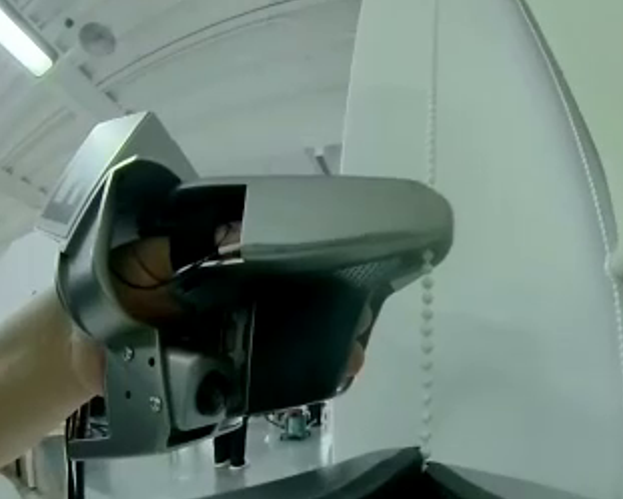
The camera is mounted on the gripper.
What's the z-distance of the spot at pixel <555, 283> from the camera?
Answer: 7.2 inches
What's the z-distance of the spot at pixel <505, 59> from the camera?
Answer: 11.1 inches
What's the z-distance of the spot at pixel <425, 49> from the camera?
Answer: 12.9 inches
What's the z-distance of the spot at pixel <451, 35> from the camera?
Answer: 12.9 inches
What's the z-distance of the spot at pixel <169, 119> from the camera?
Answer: 80.1 inches
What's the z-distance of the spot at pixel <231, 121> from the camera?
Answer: 79.2 inches
